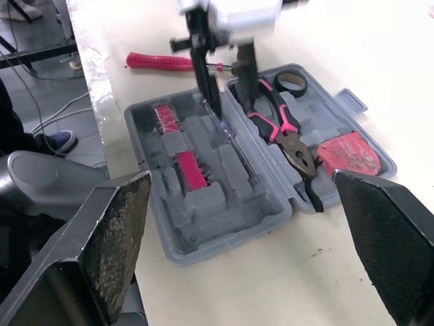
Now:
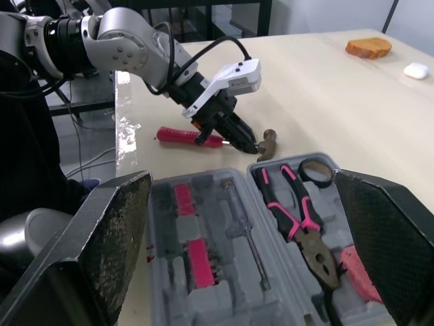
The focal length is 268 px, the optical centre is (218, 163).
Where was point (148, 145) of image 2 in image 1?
[119, 73]
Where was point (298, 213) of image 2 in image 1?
[277, 120]
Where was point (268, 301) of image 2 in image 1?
[256, 194]
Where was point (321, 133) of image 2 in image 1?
[293, 48]
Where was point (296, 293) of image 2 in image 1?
[280, 183]
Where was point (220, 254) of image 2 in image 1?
[208, 162]
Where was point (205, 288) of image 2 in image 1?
[199, 189]
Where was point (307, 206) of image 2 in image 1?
[285, 112]
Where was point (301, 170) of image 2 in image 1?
[277, 82]
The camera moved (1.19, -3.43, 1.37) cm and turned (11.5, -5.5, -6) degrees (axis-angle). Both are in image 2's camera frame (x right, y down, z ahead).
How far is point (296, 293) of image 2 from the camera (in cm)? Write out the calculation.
Match in image 1: (280, 183)
Lens distortion: small
With the camera's turn undone = (280, 183) rotated by (-11.5, 5.5, 6) degrees = (305, 248)
Parallax in y = 248 - 293 = -45 px
Pixels from centre = 248 - 163 = 85 px
Depth = (focal length * move down - pixels from centre * move ahead) / parallax = (268 * (-3.43) - 85 * 1.37) / (-45) = (-919.24 - 116.45) / (-45) = -1035.69 / (-45) = 23.0 cm
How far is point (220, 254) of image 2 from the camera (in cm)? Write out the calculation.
Match in image 1: (208, 162)
Lens distortion: small
With the camera's turn undone = (208, 162) rotated by (-11.5, 5.5, 6) degrees = (231, 217)
Parallax in y = 217 - 254 = -37 px
Pixels from centre = 217 - 163 = 54 px
Depth = (focal length * move down - pixels from centre * move ahead) / parallax = (268 * (-3.43) - 54 * 1.37) / (-37) = (-919.24 - 73.98) / (-37) = -993.22 / (-37) = 26.8 cm
